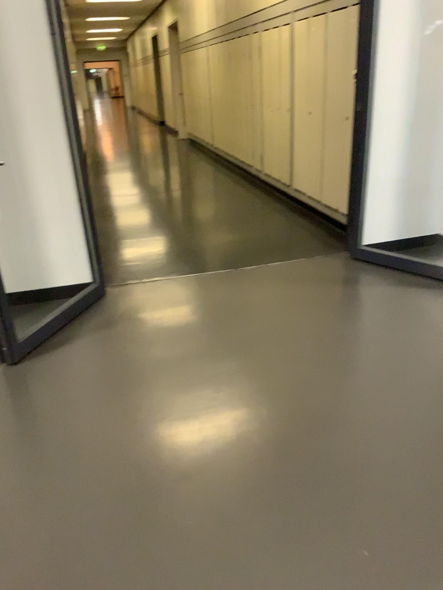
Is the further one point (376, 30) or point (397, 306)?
point (376, 30)

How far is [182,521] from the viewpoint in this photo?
1.66 m

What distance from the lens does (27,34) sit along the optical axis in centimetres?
281

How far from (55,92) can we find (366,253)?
8.02ft

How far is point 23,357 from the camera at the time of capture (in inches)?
105

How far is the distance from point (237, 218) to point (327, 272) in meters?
1.53

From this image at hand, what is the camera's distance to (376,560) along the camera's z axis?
1490 mm

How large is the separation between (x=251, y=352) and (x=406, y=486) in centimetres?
108

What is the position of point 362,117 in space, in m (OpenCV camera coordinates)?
(1.02, -1.23, 3.54)

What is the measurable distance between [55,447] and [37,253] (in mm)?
1631

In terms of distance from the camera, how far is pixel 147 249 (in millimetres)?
4250

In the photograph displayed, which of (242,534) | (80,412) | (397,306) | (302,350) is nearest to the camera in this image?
(242,534)

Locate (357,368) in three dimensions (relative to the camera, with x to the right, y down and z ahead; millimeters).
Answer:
(679, 398, 2445)

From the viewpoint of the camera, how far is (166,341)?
9.19 ft

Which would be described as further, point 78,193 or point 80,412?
point 78,193

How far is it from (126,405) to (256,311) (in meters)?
1.13

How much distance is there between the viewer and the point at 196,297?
3.33 meters

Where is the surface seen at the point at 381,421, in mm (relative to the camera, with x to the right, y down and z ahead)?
(671, 559, 2068)

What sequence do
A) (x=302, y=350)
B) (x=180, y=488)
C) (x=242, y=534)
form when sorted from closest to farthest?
(x=242, y=534) < (x=180, y=488) < (x=302, y=350)

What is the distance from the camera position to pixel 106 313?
3160mm

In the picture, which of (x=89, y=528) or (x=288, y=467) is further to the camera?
(x=288, y=467)

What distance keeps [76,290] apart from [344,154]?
2.44 meters

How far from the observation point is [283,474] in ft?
5.99
